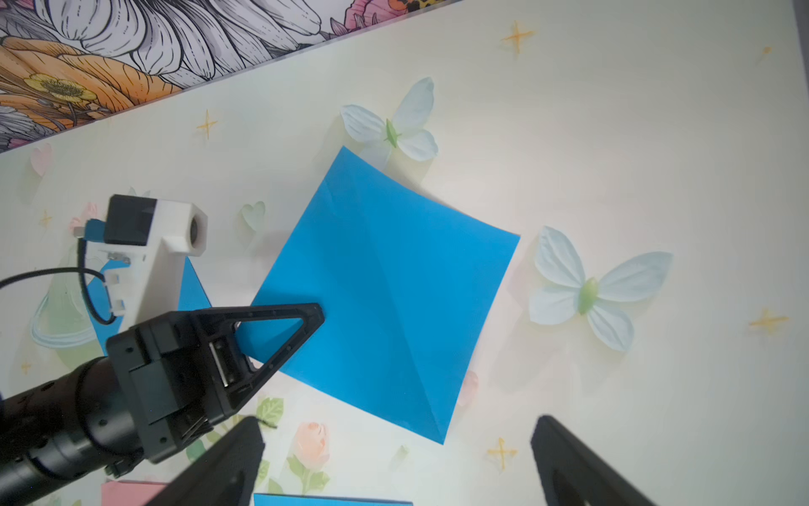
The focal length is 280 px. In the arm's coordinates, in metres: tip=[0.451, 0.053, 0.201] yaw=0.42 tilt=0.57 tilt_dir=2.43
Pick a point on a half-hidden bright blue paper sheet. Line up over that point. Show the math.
Half-hidden bright blue paper sheet: pixel (400, 266)
Where the gripper would land: (448, 332)
Gap right in the image ≈ -0.041 m
Gap up in the image ≈ 0.055 m
Image right, in the arm's axes = (cos(yaw), sin(yaw)) = (cos(0.42), sin(0.42)) = (0.913, 0.408)
Image up, in the arm's axes = (-sin(yaw), cos(yaw)) = (-0.408, 0.913)
Move = gap right * image right + gap up * image up = -0.041 * (0.913, 0.408) + 0.055 * (-0.408, 0.913) = (-0.060, 0.033) m
New position = tip + move = (0.451, 0.053) + (-0.060, 0.033) = (0.391, 0.086) m
Distance to move = sqrt((-0.060)^2 + 0.033^2) = 0.068 m
Lined up to begin with (within 0.02 m)? 0.068 >= 0.02, so no
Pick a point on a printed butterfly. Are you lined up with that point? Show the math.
Printed butterfly: pixel (633, 281)
Where the gripper would land: (448, 332)
Gap right in the image ≈ 0.160 m
Gap up in the image ≈ 0.044 m
Image right, in the arm's axes = (cos(yaw), sin(yaw)) = (cos(0.42), sin(0.42)) = (0.913, 0.408)
Image up, in the arm's axes = (-sin(yaw), cos(yaw)) = (-0.408, 0.913)
Move = gap right * image right + gap up * image up = 0.160 * (0.913, 0.408) + 0.044 * (-0.408, 0.913) = (0.128, 0.105) m
New position = tip + move = (0.451, 0.053) + (0.128, 0.105) = (0.579, 0.158) m
Distance to move = sqrt(0.128^2 + 0.105^2) = 0.166 m
Lined up (within 0.02 m)? 0.166 >= 0.02, so no
